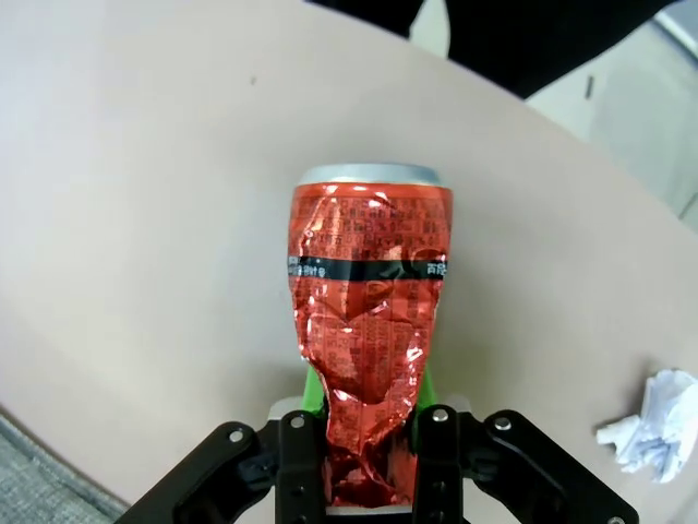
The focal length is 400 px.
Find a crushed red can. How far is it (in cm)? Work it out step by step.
Pixel: (369, 229)
Edges: (297, 330), (430, 338)
Size in the image = √((430 − 297)² + (338 − 330)²) = 133 px
Real size ≈ 3.7 cm
Depth = focal length × real size ÷ size in the image = 400 × 3.7 ÷ 133 = 11.1 cm
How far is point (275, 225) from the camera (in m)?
0.159
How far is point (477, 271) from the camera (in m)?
0.155
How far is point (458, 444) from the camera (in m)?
0.089
